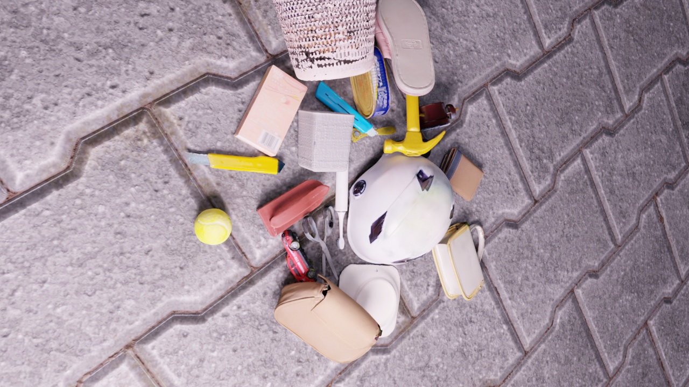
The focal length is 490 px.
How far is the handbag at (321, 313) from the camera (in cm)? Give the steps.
Edge pixels: (284, 286), (370, 349)
True span across the view ≈ 20.9 cm
Span in pixels = √((370 - 284)² + (349 - 286)²) = 107 px
Depth = focal length × true span / span in pixels = 490 × 20.9 / 107 = 95.7 cm
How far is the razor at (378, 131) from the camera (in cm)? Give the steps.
Edge pixels: (351, 134), (395, 132)
True span across the view ≈ 9.6 cm
Span in pixels = √((395 - 351)² + (134 - 132)²) = 44 px
Depth = focal length × true span / span in pixels = 490 × 9.6 / 44 = 106.9 cm
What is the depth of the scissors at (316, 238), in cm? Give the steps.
Edge pixels: (331, 206), (335, 279)
True span across the view ≈ 15.1 cm
Span in pixels = √((335 - 331)² + (279 - 206)²) = 73 px
Depth = focal length × true span / span in pixels = 490 × 15.1 / 73 = 101.4 cm
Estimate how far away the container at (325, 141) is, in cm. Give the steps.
Edge pixels: (325, 112), (325, 172)
True span across the view ≈ 11.9 cm
Span in pixels = 172 - 112 = 60 px
Depth = focal length × true span / span in pixels = 490 × 11.9 / 60 = 97.2 cm
